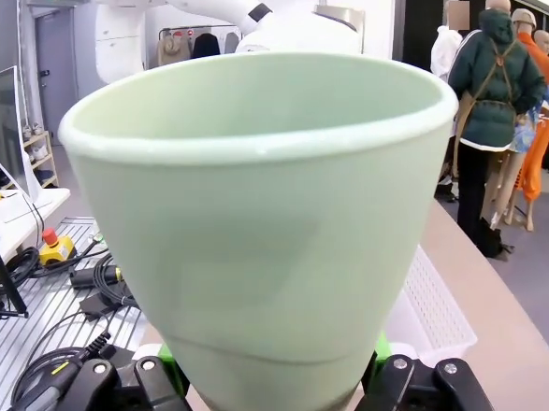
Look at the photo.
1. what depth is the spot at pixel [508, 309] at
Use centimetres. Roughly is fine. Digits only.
44
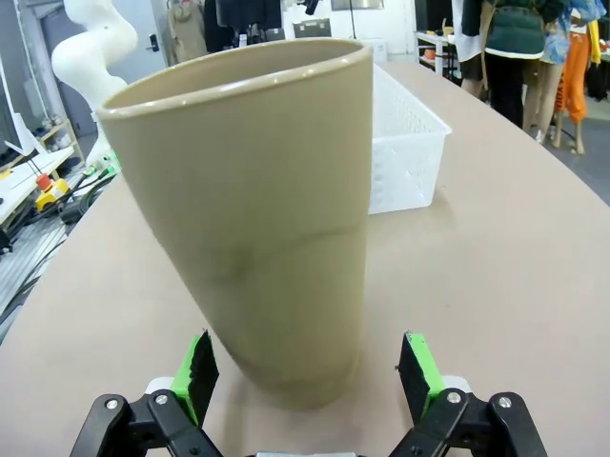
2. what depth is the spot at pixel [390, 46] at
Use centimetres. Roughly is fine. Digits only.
345
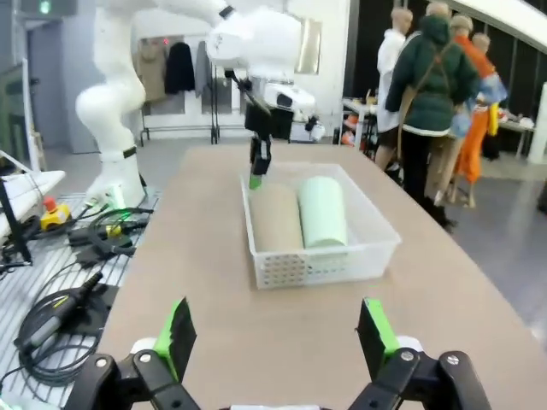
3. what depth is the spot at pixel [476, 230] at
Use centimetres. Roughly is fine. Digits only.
220
